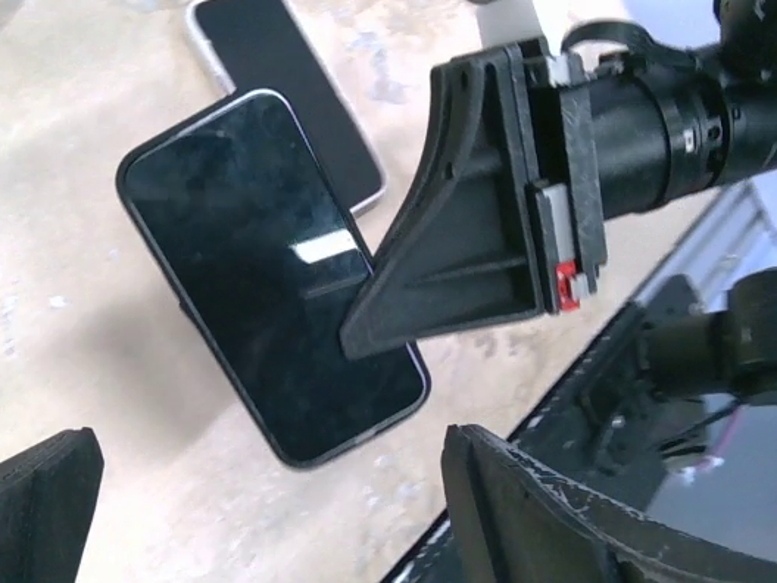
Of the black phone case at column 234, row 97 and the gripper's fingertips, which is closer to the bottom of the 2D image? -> the gripper's fingertips
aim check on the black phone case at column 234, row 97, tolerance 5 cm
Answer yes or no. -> yes
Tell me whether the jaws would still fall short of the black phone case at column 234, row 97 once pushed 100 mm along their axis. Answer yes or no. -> yes
